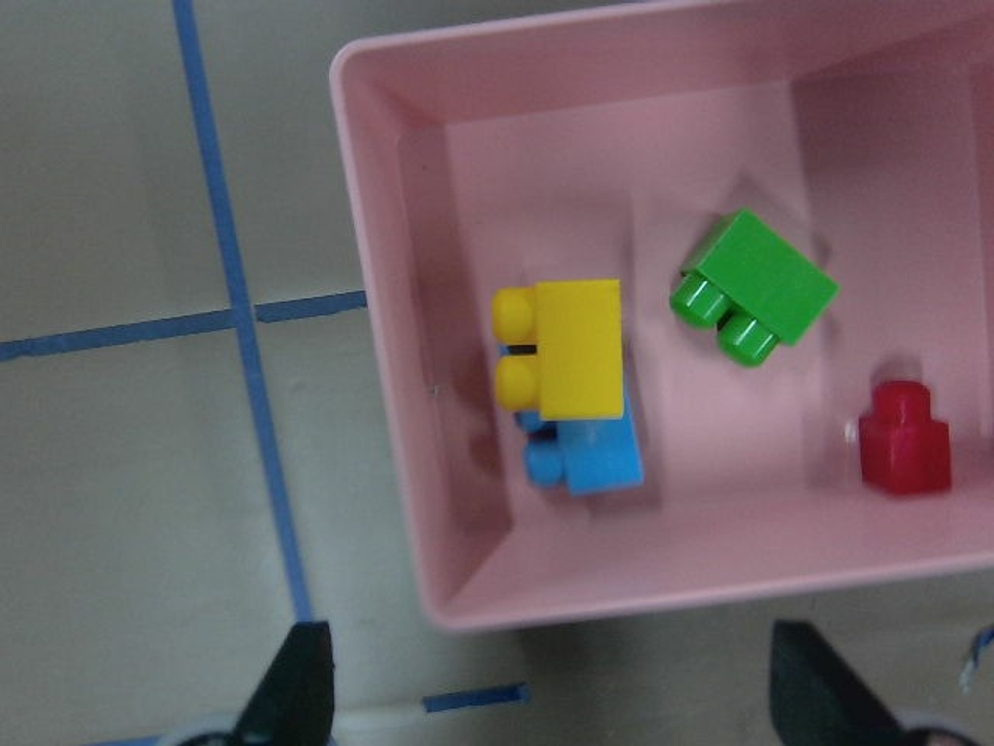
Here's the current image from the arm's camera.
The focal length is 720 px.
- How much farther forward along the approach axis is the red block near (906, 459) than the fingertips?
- 8 inches
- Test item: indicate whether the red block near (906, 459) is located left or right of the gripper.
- right
